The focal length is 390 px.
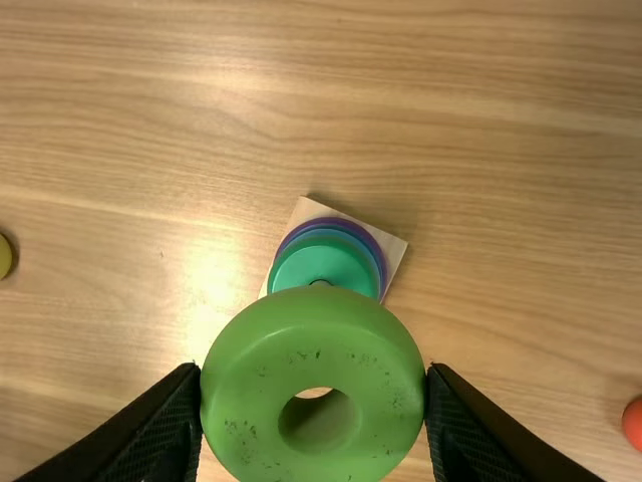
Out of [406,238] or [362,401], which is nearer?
[362,401]

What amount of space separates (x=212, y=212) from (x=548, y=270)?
0.25 m

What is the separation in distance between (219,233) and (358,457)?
237mm

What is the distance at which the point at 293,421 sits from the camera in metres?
0.09

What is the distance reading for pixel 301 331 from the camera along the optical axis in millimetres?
82

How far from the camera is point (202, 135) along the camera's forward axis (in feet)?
0.98

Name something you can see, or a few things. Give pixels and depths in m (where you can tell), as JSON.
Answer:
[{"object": "table", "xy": [502, 231], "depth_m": 0.282}, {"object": "light green ring", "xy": [312, 341]}]

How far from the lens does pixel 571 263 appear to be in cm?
27.9

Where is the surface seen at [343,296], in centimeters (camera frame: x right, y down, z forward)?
(0.7, 1.3, 9.1)

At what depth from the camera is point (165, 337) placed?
0.32 metres

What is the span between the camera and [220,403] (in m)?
0.08

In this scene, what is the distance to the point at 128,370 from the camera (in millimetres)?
322

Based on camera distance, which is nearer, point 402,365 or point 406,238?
point 402,365

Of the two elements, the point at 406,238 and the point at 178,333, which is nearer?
the point at 406,238

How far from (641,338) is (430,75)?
0.24 meters

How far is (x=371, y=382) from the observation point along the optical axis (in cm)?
8.5

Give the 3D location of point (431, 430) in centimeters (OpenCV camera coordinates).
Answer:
(2.7, 4.3, 8.9)

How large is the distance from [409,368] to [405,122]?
231 mm
